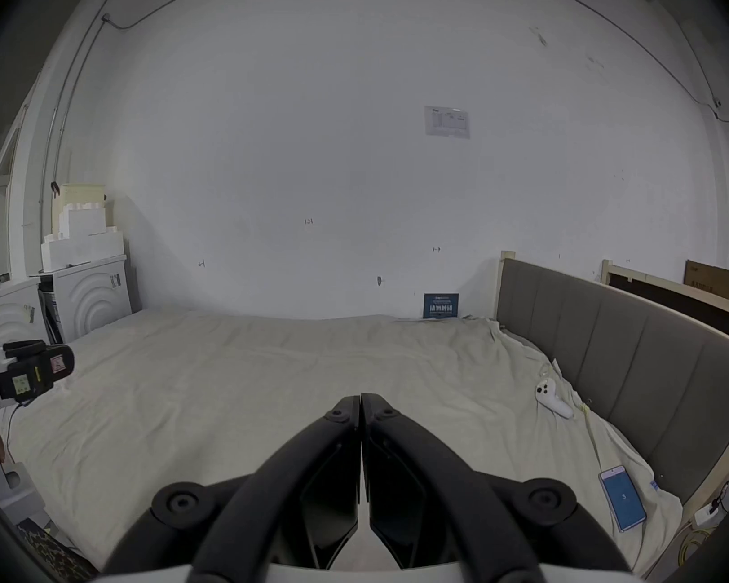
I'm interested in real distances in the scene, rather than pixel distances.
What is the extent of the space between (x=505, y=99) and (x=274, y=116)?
47.77 inches

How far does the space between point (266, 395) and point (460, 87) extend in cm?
154.6

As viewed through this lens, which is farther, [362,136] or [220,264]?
[220,264]

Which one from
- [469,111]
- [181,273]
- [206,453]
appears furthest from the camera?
[181,273]

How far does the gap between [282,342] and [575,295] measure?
99.3cm

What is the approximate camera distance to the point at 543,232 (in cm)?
112.3

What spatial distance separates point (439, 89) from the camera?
3.194 ft

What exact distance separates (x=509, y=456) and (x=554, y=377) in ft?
1.05

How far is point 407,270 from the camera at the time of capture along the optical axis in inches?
47.32

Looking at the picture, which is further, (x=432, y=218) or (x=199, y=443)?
(x=432, y=218)

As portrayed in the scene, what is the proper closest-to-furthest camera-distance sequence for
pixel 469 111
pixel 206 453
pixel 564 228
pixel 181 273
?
pixel 206 453, pixel 469 111, pixel 564 228, pixel 181 273

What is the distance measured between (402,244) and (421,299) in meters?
0.28

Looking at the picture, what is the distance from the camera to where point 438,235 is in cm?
115.8

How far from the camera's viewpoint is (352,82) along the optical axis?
0.98 m

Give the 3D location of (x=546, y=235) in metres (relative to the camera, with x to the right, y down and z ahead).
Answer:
(0.978, -0.298, 1.125)

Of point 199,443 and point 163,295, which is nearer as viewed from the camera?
point 199,443

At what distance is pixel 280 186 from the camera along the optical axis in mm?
1122

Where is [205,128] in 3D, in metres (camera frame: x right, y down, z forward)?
(-0.884, -0.897, 1.038)

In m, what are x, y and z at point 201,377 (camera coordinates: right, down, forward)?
(-0.488, 0.259, 0.640)

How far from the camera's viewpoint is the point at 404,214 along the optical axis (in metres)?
1.14

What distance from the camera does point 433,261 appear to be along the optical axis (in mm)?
1187

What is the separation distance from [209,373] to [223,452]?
0.33 m

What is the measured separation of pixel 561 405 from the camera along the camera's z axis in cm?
45.7
